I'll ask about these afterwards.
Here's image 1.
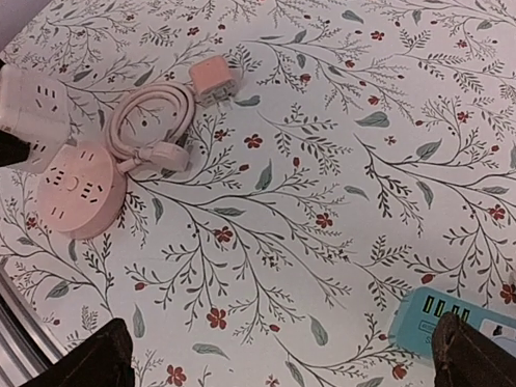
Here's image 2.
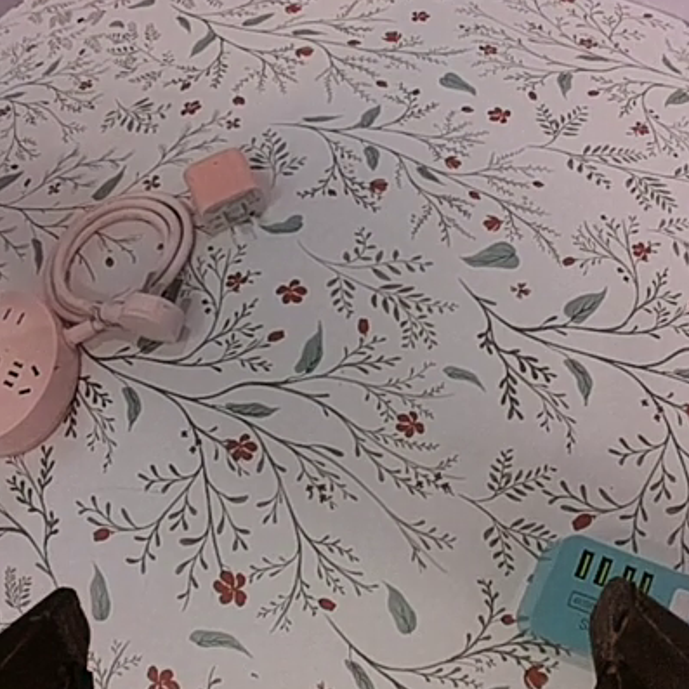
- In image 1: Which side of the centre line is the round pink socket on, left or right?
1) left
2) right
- 1) left
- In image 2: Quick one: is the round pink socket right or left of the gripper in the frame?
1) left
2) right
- 1) left
